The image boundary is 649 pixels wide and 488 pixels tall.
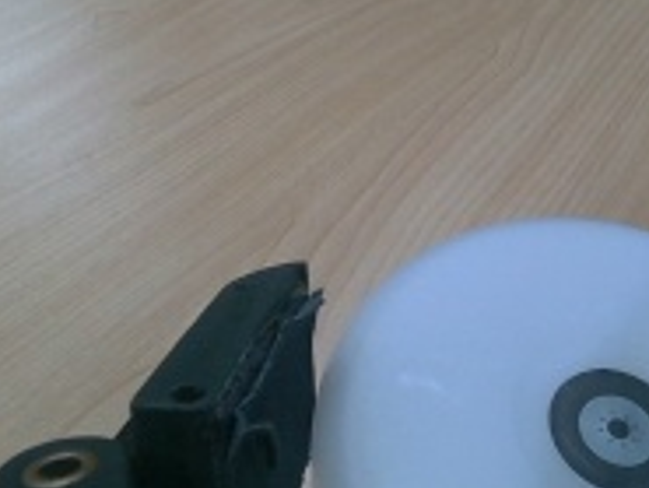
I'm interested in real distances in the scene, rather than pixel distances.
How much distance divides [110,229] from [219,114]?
76 mm

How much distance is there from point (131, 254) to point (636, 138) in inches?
8.74

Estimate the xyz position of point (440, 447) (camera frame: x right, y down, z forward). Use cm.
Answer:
(1.3, 2.2, 8.3)

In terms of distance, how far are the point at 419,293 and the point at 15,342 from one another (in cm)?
19.0

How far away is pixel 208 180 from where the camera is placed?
0.305 meters

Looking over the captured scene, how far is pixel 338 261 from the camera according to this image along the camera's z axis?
278mm

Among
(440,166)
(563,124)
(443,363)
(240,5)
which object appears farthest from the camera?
(240,5)

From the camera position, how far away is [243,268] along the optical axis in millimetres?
275

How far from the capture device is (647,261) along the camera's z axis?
0.103m

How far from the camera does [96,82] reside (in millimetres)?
344

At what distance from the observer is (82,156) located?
1.024 ft

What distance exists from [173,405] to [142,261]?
0.212 meters

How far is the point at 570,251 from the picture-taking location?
0.103m

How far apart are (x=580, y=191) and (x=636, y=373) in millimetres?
234

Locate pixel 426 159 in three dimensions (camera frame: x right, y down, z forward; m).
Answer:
(0.043, -0.035, 0.318)

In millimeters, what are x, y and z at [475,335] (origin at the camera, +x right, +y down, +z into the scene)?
(19, 11, 92)

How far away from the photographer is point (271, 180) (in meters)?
0.307

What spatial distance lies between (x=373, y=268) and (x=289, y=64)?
0.418ft

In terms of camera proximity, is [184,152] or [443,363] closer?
[443,363]

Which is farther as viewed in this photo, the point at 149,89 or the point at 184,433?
the point at 149,89

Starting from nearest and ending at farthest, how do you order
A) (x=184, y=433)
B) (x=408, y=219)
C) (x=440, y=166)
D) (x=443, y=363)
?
(x=184, y=433) → (x=443, y=363) → (x=408, y=219) → (x=440, y=166)

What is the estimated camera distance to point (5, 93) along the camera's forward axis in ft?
1.105
